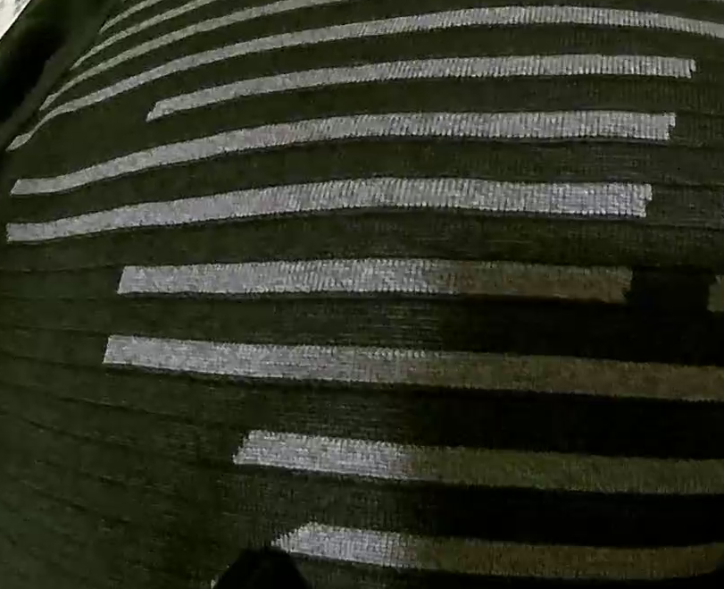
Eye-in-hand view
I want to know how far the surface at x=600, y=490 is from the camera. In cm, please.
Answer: Approximately 8.7cm
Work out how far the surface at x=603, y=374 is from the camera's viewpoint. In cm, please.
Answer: Approximately 9.4cm
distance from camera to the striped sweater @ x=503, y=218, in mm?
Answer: Approximately 113mm
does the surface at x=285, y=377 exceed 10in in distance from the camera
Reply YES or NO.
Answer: NO
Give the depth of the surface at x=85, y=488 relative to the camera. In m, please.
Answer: Approximately 0.131m
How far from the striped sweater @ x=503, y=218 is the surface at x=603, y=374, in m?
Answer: Approximately 0.039m
